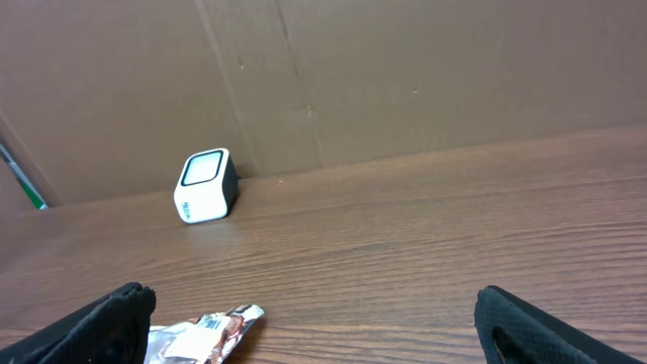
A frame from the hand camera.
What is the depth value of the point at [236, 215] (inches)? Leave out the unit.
22.2
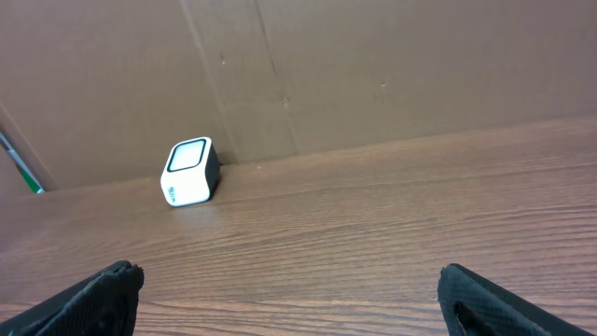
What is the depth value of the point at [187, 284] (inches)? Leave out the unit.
14.8
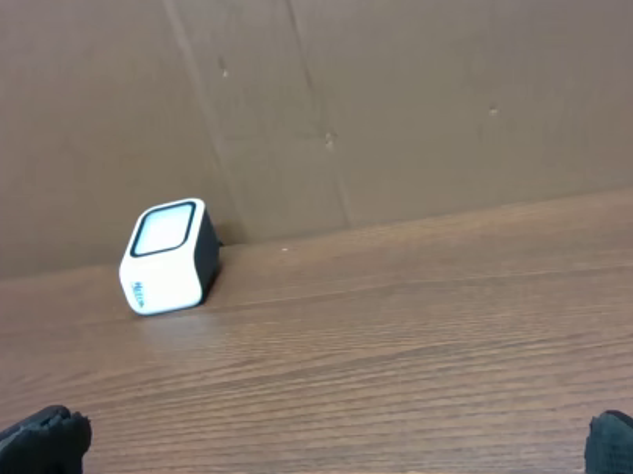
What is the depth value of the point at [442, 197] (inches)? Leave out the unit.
24.2
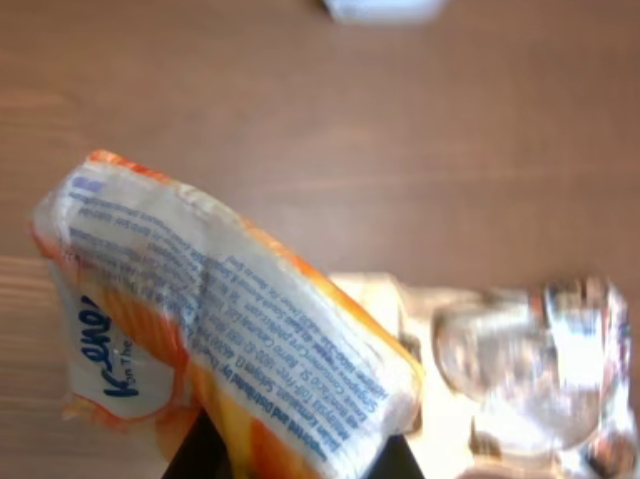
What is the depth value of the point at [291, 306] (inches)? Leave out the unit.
2.9
